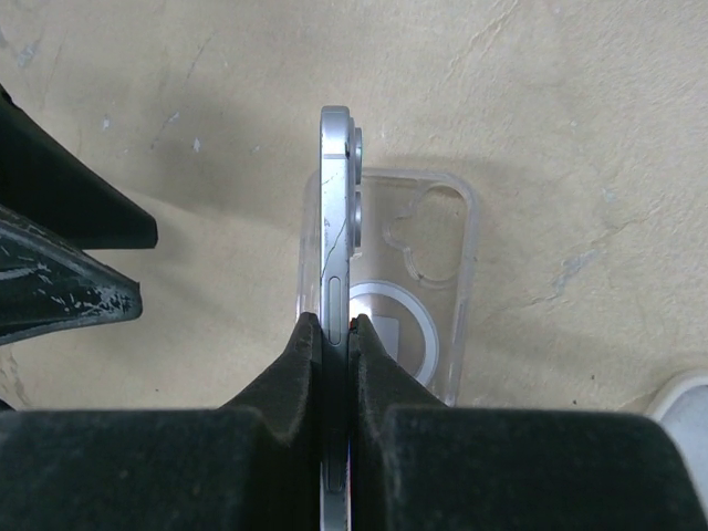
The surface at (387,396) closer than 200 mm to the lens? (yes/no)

Yes

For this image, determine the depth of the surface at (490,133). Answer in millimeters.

187 mm

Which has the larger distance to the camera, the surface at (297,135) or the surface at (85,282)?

The surface at (297,135)

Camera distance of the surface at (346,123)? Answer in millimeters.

124 mm

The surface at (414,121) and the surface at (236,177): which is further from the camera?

The surface at (236,177)

